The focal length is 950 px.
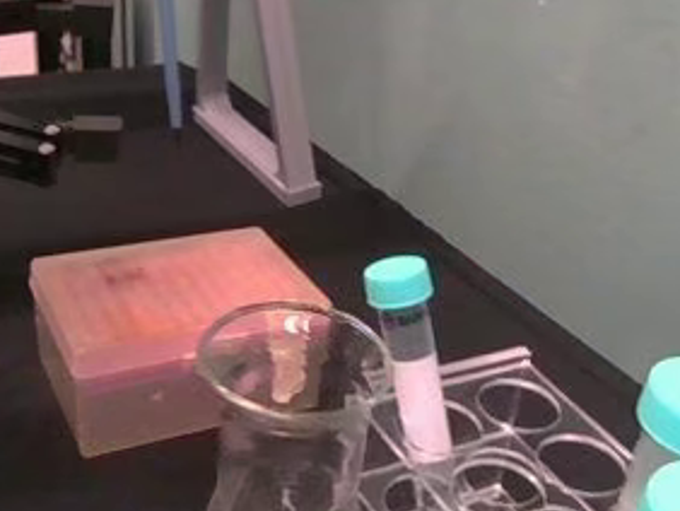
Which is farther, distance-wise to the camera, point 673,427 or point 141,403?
point 141,403

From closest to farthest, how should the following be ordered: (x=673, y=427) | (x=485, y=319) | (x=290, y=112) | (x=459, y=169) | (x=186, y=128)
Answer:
(x=673, y=427), (x=485, y=319), (x=290, y=112), (x=186, y=128), (x=459, y=169)

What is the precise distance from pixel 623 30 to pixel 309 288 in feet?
1.548

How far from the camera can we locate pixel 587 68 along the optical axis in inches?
32.32

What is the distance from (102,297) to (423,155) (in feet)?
2.253

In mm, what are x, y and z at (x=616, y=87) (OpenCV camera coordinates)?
(233, -142, 796)

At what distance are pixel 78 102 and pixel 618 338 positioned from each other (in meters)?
0.509

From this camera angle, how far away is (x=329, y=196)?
0.643m

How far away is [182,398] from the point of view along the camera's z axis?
40.4cm

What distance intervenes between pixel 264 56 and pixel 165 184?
10.8 cm

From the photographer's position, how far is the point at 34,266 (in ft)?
1.390

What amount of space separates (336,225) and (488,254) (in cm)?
41.8

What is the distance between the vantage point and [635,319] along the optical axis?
2.724ft

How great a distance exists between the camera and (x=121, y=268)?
1.407 feet

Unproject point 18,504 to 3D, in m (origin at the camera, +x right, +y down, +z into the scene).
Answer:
(-0.124, 0.096, 0.369)

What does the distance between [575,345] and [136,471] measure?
240 mm

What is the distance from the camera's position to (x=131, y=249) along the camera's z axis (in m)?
0.444

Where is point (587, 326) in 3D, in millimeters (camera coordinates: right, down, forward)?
(230, 66, 886)

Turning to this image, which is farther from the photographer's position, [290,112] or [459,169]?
[459,169]

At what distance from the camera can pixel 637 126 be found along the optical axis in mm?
786

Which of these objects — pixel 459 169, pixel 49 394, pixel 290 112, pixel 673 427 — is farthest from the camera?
pixel 459 169

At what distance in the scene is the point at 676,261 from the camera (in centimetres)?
78.0

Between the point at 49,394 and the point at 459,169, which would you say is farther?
the point at 459,169
